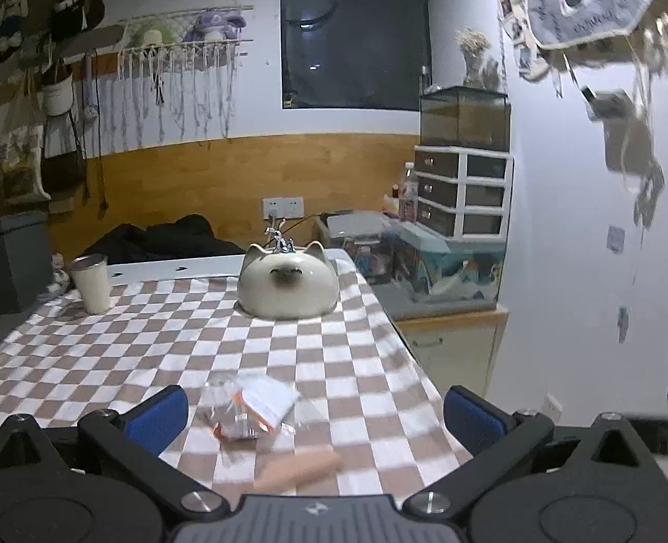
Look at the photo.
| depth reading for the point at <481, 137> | 1084 mm |
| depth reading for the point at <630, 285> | 677 mm |
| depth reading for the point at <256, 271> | 631 mm |
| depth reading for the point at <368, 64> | 1523 mm |
